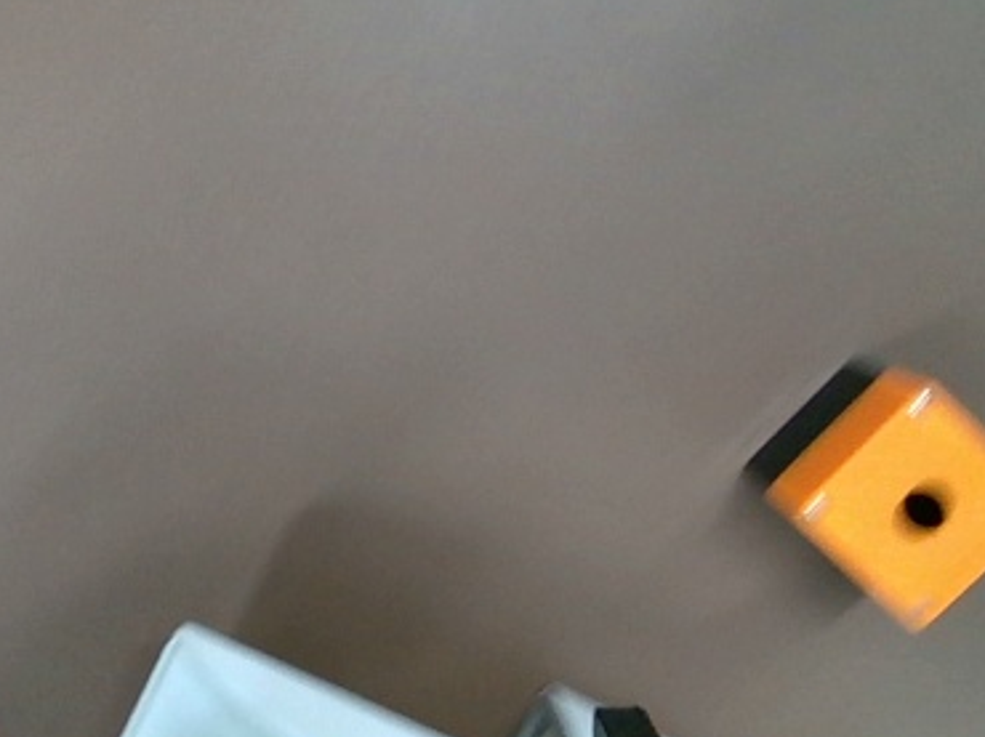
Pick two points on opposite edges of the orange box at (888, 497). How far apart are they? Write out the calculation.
True size ≈ 7.9 cm
Edges: (830, 558), (969, 414)
Apparent size = sqrt((969 - 830)^2 + (558 - 414)^2) = 200 px
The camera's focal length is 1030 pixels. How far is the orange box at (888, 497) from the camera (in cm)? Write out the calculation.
Depth = focal length * true size / apparent size = 1030 * 7.9 / 200 = 40.7 cm
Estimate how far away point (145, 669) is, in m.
0.50
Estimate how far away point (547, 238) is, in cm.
46.1
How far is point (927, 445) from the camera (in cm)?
41.3
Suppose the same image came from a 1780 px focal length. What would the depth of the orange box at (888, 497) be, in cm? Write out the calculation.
Depth = focal length * true size / apparent size = 1780 * 7.9 / 200 = 70.3 cm
